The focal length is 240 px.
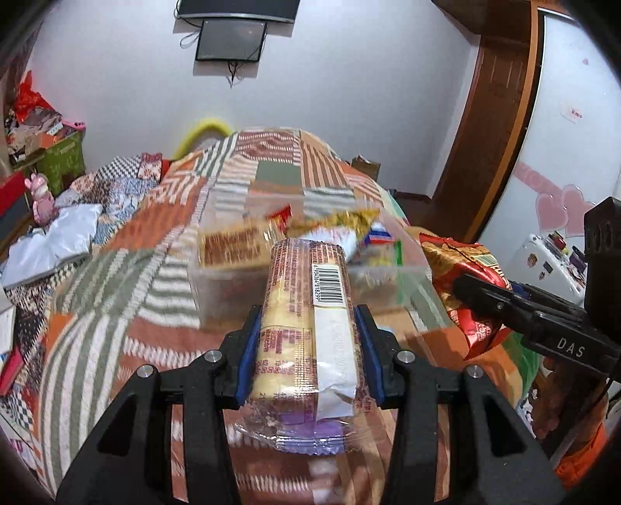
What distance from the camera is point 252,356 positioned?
0.272 ft

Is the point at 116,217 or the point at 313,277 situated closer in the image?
the point at 313,277

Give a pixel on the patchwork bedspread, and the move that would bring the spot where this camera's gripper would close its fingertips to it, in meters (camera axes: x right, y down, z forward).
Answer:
[116,280], offset (-0.250, 0.003, 0.099)

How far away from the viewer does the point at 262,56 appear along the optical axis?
111.4cm

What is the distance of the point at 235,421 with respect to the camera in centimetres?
14.5

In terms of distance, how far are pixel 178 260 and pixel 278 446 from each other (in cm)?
28.4

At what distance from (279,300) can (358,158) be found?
1.642 m

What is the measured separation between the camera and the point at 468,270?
13.7cm

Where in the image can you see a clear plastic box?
(232, 272)

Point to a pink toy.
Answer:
(40, 198)

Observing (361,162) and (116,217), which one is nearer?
(116,217)

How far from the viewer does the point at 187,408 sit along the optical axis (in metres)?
0.049

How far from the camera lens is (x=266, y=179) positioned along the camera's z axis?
53.0 cm

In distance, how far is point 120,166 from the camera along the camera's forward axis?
0.716m

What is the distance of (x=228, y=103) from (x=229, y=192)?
1.210 meters

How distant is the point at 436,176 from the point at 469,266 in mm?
2487

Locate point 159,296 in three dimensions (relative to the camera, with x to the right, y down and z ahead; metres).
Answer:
(-0.180, 0.054, 0.239)

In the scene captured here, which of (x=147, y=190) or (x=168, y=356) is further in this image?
(x=147, y=190)

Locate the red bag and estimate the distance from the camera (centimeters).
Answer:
(475, 264), 13.8 centimeters

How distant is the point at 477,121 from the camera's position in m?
1.561

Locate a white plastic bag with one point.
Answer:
(54, 244)

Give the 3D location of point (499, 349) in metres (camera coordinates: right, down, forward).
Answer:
(0.273, 0.143, 0.243)
